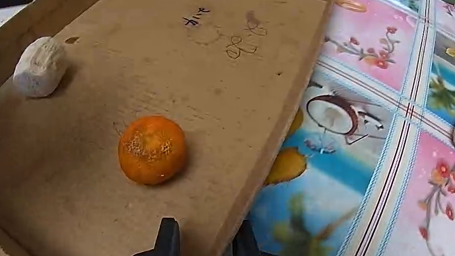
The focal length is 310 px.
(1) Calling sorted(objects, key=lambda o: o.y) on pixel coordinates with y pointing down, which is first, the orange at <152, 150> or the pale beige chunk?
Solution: the pale beige chunk
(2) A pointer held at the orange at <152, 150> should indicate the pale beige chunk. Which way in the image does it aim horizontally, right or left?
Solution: left
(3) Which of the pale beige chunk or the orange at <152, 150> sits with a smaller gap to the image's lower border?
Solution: the orange
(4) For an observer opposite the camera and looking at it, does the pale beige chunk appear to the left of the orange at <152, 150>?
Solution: no
